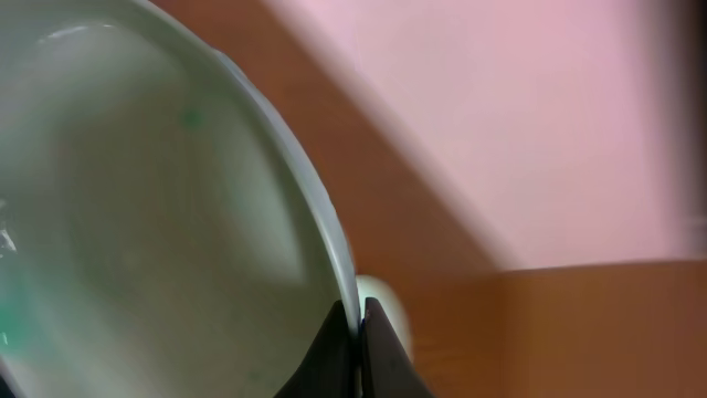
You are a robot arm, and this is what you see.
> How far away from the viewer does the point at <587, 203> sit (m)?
0.664
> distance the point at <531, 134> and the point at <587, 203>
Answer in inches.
8.6
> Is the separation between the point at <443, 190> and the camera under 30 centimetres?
no
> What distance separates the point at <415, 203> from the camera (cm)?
59.8
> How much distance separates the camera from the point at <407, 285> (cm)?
53.5
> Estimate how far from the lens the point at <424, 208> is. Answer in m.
0.613
